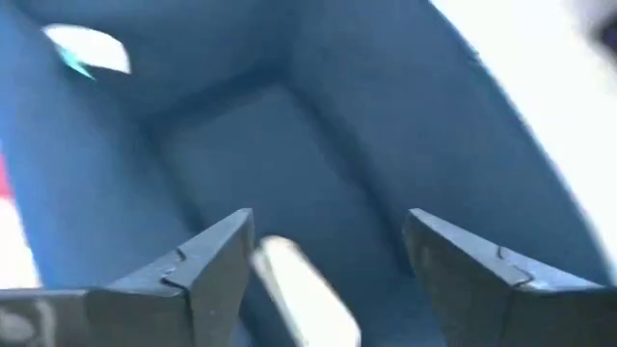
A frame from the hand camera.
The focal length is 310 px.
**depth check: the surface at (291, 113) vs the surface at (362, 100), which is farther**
The surface at (291, 113) is the farther one.

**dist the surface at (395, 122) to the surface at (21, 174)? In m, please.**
Somewhere around 0.31 metres.

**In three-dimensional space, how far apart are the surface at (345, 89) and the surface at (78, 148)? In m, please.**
Roughly 0.28 metres in a straight line.

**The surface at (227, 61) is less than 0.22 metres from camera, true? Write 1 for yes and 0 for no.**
0

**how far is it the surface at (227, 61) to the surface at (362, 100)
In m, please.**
Somewhere around 0.17 metres.

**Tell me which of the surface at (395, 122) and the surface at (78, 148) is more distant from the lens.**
The surface at (395, 122) is the more distant one.

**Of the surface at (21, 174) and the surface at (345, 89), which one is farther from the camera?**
The surface at (345, 89).

